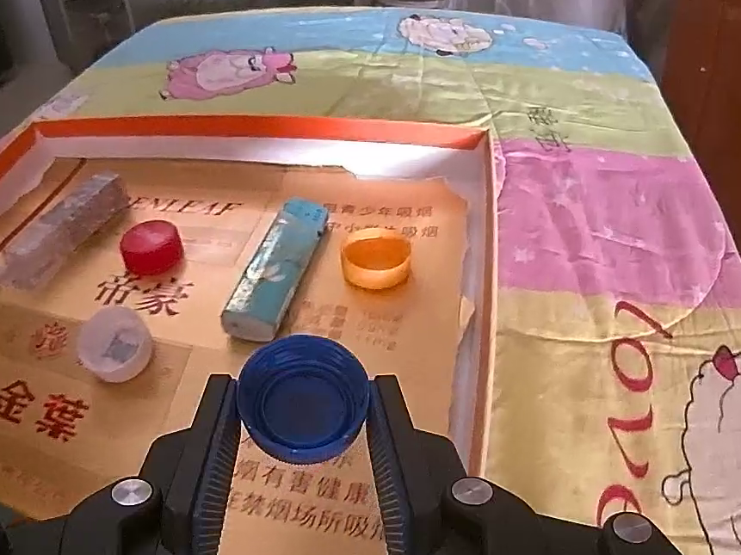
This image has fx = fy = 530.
When painting this scene from back to front, would the blue cap at x=299, y=391 be painted after the red cap at x=151, y=248?
(A) yes (B) no
Answer: A
Sliding the blue cap at x=299, y=391 toward the red cap at x=151, y=248? Push it right or left, as the camera sees it?
(A) right (B) left
Answer: B
If the red cap at x=151, y=248 swapped spots with whatever lies at the centre of the frame, would the red cap at x=151, y=248 head right or left?
(A) right (B) left
Answer: A
If a horizontal line sweeps up the photo from its bottom edge, which would it touch first, the blue cap at x=299, y=391 or the red cap at x=151, y=248?
(A) the blue cap (B) the red cap
Answer: A
